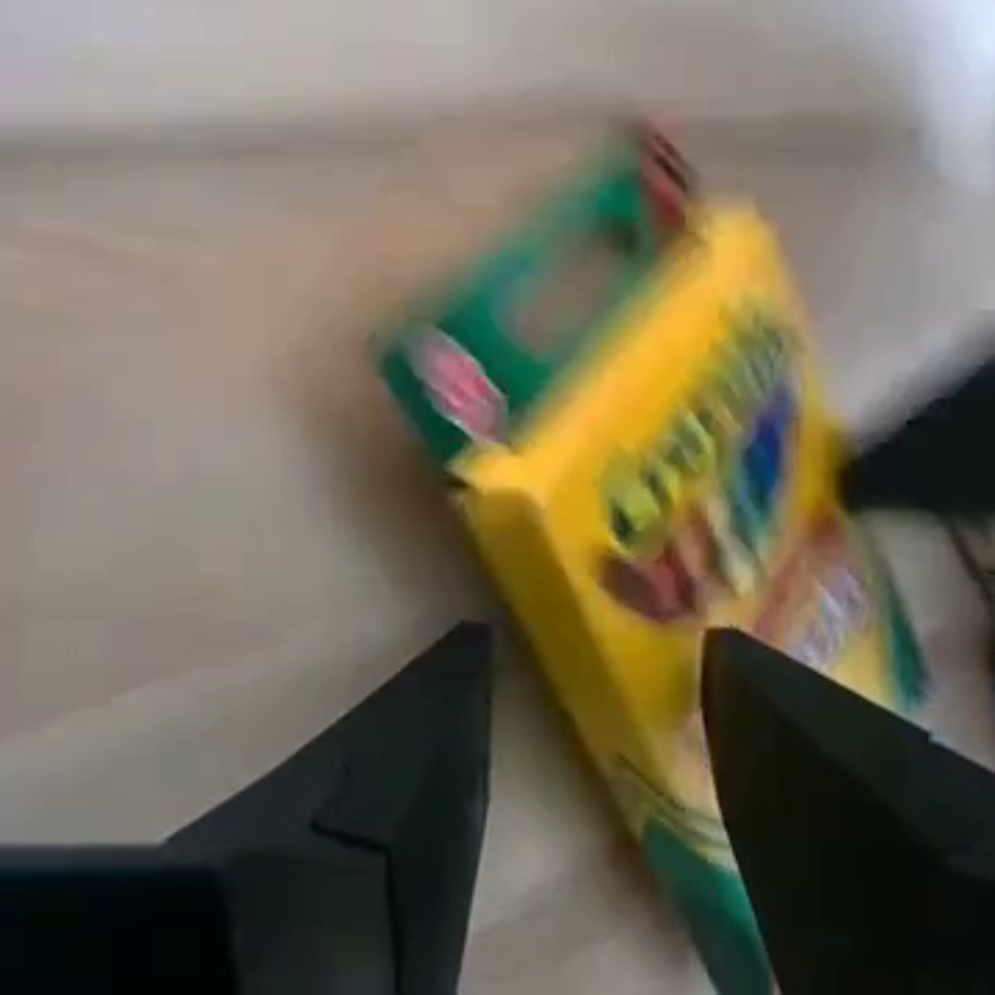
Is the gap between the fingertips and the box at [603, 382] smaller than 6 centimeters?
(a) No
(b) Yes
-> (b)
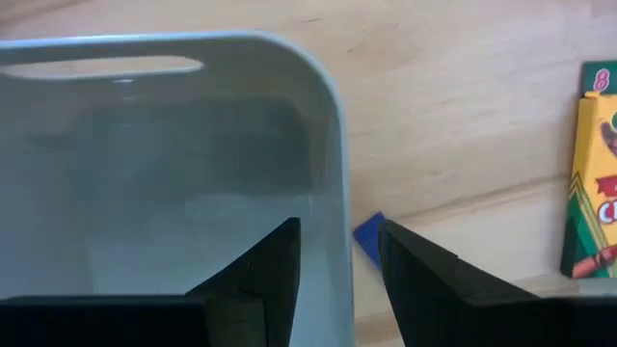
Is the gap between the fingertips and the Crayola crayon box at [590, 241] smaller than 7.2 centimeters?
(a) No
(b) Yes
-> (a)
